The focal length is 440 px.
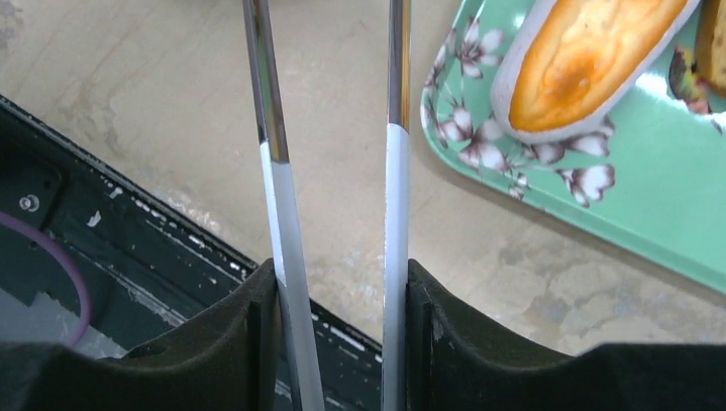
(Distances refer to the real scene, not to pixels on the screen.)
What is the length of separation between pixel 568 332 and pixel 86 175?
0.374m

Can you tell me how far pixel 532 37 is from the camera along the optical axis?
9.71 inches

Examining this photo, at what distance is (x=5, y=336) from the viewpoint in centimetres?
34.7

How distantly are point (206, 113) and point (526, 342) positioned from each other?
0.295 metres

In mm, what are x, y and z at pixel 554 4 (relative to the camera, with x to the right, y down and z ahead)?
(104, -109, 242)

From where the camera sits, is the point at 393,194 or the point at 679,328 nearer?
the point at 393,194

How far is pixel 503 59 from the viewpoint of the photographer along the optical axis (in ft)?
0.874

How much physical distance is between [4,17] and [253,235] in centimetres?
26.2

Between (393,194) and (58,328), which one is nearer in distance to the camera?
(393,194)

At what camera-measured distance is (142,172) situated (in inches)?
12.92

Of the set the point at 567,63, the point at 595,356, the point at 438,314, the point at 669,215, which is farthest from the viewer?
the point at 669,215

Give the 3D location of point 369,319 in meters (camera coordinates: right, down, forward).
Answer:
(0.004, 0.083, 0.315)

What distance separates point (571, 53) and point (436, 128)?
3.47 inches

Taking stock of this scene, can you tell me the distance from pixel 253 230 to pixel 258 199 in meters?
0.024

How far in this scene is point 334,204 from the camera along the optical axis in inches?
12.27

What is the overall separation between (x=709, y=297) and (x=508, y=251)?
0.129 metres

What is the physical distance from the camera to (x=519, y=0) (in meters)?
0.284

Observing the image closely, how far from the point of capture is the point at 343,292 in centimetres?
31.6

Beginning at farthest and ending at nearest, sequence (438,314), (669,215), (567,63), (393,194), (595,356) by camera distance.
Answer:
(669,215)
(567,63)
(393,194)
(438,314)
(595,356)

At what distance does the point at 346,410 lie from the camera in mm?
314

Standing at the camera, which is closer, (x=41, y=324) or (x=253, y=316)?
(x=253, y=316)

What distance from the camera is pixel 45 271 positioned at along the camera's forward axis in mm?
335

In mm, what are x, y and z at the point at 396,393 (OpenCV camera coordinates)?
(9, 54, 123)
